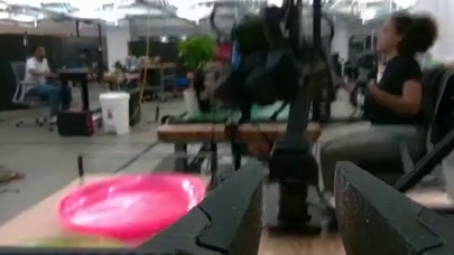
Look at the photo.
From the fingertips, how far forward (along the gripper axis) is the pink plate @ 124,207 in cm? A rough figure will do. 27cm
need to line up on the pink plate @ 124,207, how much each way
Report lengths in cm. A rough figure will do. left by 18cm and down by 19cm
